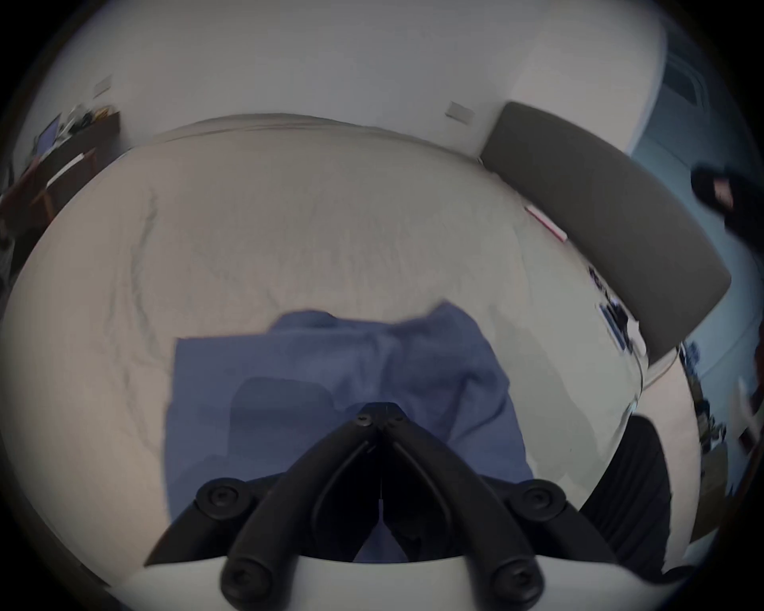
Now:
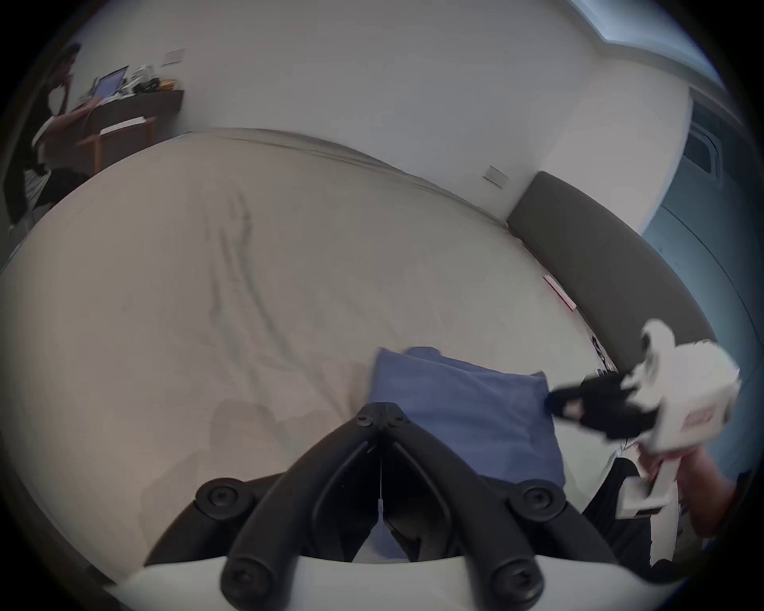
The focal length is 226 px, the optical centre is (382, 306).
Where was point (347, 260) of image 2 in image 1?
[240, 227]
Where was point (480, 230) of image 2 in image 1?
[443, 167]
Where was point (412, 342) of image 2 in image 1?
[298, 308]
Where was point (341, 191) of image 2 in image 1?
[263, 157]
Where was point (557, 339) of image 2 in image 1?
[547, 276]
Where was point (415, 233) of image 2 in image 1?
[345, 178]
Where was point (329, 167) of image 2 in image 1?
[259, 138]
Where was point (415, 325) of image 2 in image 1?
[309, 285]
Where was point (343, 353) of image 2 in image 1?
[205, 337]
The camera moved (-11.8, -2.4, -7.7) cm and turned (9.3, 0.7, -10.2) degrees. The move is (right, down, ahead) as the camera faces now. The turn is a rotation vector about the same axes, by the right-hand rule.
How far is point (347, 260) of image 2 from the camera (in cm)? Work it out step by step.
Same point in image 1: (240, 227)
Lens distortion: too large to triangulate
Estimated depth ≈ 33.7 cm
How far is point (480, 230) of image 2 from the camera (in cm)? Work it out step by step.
Same point in image 1: (443, 167)
Lens distortion: too large to triangulate
Estimated depth ≈ 87.2 cm
